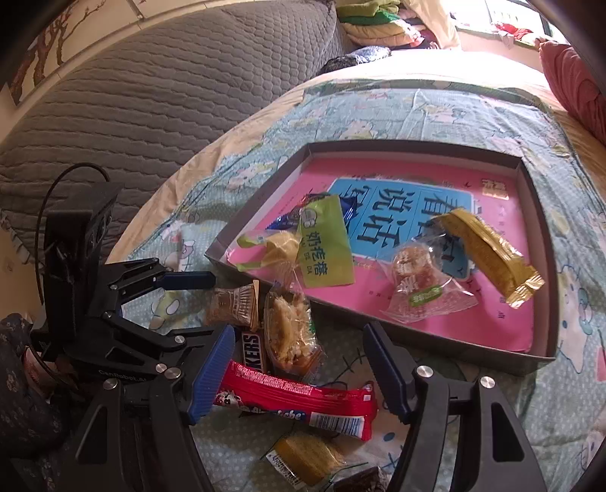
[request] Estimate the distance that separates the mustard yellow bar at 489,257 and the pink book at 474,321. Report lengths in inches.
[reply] About 1.7 inches.
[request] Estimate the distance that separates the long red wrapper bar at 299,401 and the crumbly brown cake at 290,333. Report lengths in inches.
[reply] About 1.6 inches.
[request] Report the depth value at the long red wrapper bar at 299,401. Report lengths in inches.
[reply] About 4.4 inches.
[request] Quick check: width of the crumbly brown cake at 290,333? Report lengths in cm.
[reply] About 3.1 centimetres.
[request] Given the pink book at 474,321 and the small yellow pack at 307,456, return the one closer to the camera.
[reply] The small yellow pack.
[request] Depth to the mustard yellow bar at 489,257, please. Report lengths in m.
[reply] About 0.114 metres.
